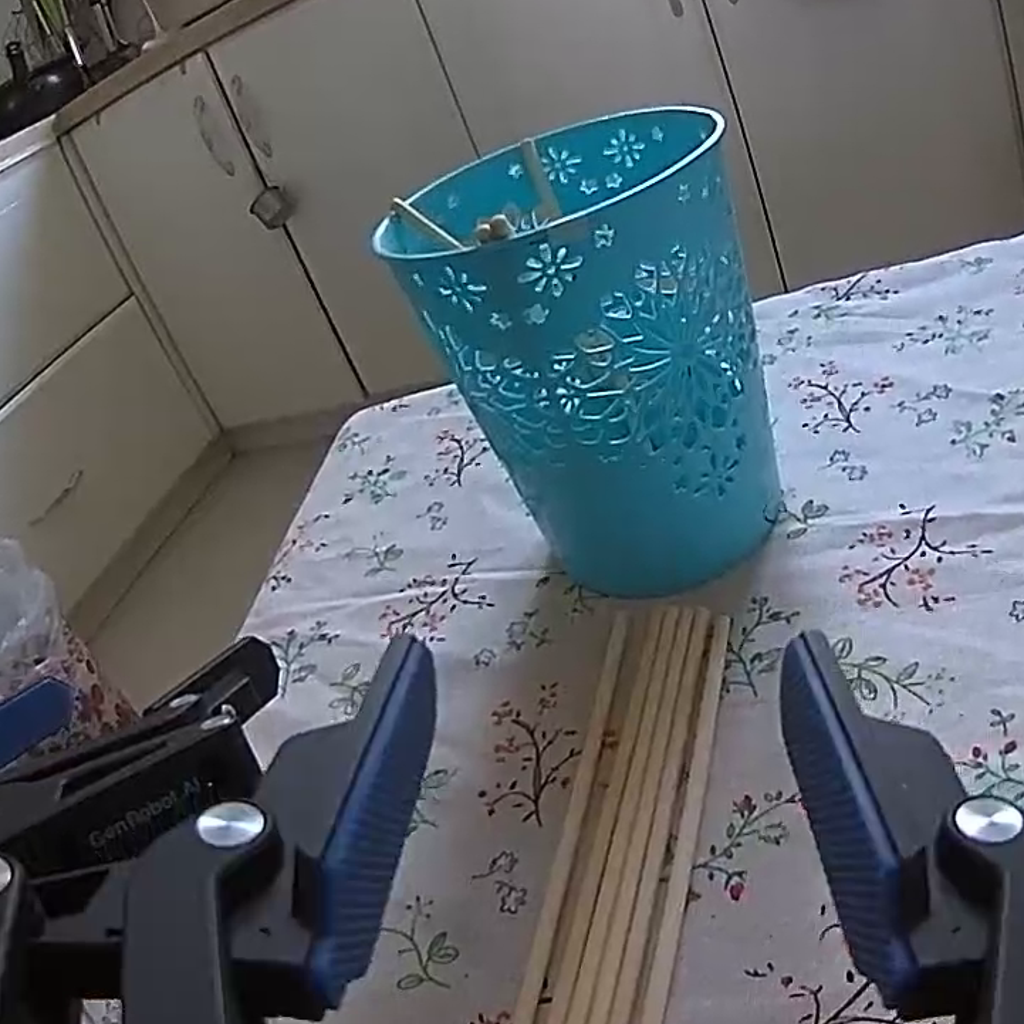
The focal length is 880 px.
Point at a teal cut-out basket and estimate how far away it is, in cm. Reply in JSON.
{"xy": [595, 341], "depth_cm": 26.7}
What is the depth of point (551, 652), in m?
0.328
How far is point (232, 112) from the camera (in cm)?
119.7
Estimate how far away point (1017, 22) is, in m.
0.906
